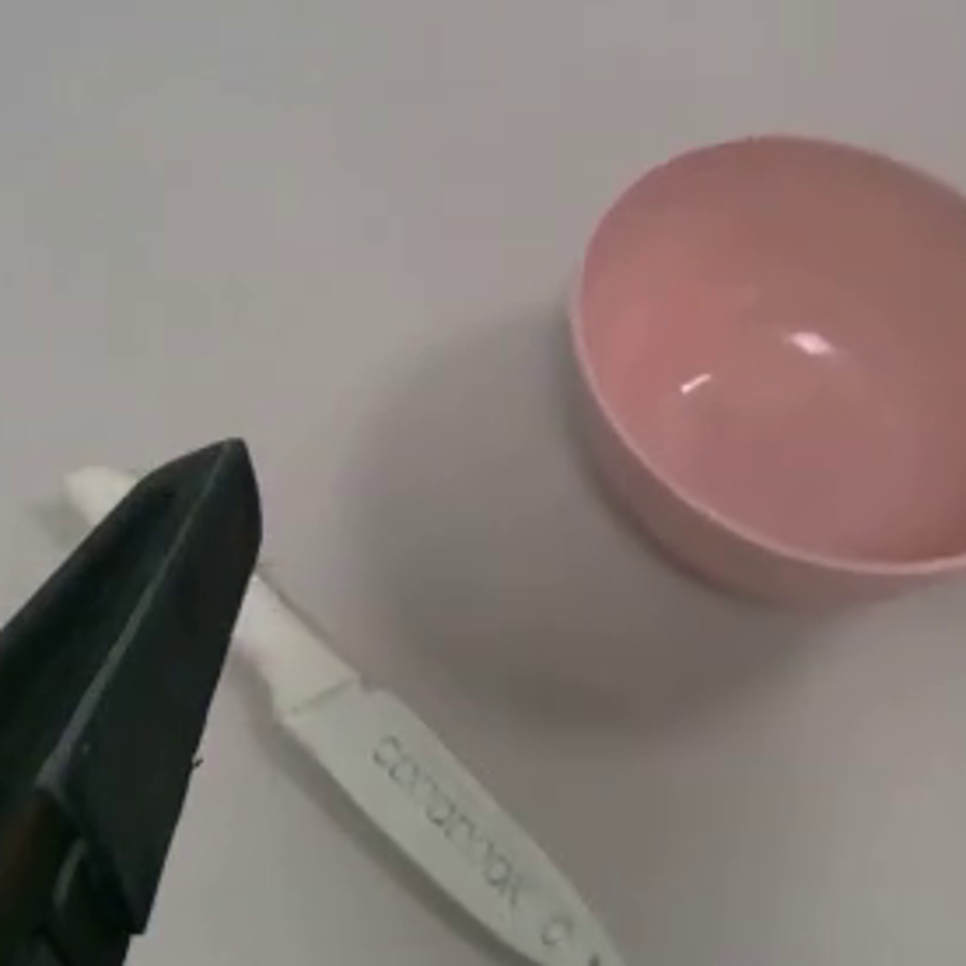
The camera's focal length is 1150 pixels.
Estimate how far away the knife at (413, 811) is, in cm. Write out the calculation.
Actual size ≈ 2.5 cm
Opposite edges: (386, 838), (459, 767)
Apparent size = √((459 − 386)² + (838 − 767)²) = 102 px
Distance = focal length × actual size ÷ apparent size = 1150 × 2.5 ÷ 102 = 28.2 cm
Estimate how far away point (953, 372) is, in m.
0.364
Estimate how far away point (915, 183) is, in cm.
35.1
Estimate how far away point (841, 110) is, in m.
0.489
